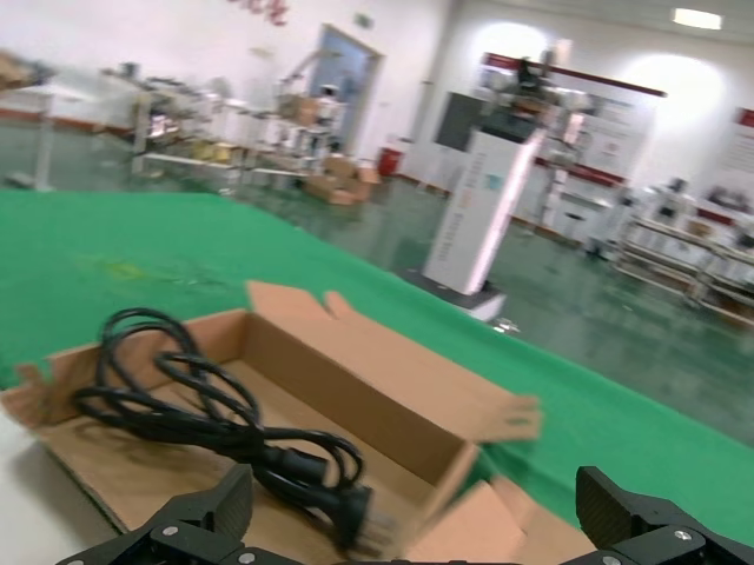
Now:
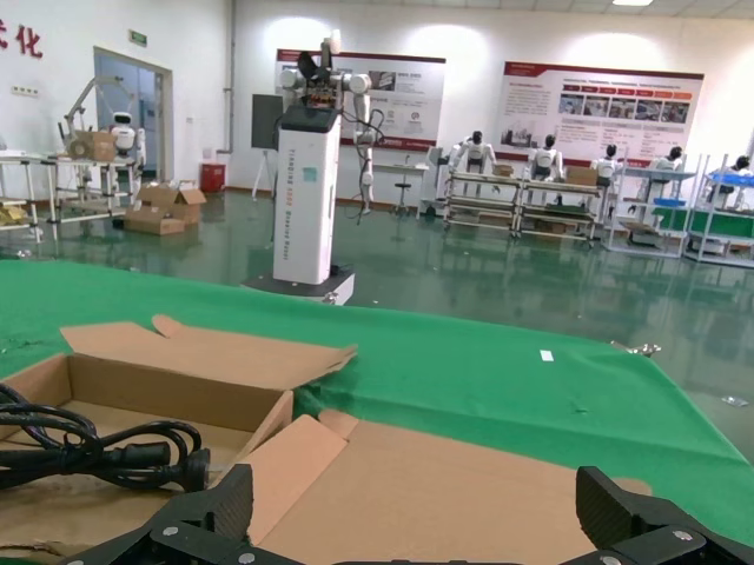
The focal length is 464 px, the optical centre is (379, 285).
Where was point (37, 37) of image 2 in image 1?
[285, 8]
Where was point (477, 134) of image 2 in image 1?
[679, 183]
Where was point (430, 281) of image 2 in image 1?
[578, 327]
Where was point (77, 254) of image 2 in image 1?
[257, 202]
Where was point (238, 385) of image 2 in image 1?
[412, 412]
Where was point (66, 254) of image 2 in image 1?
[249, 200]
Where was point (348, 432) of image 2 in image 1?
[523, 518]
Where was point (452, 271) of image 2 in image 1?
[602, 321]
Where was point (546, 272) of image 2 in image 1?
[720, 359]
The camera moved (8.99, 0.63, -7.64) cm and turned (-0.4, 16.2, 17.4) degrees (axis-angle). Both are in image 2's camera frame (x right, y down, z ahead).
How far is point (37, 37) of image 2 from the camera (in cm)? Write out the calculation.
Same point in image 1: (285, 8)
Lens distortion: small
Without the rotation = (285, 8) rotated by (0.4, -16.2, -17.4) degrees = (42, 34)
Parallax in x = 42 − 37 = 5 px, too small to triangulate
Depth ≈ 450.7 cm
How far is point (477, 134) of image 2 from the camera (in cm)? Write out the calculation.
Same point in image 1: (679, 183)
Lens distortion: small
Without the rotation = (679, 183) rotated by (0.4, -16.2, -17.4) degrees = (482, 134)
Parallax in x = 482 − 477 = 5 px, too small to triangulate
Depth ≈ 613.9 cm
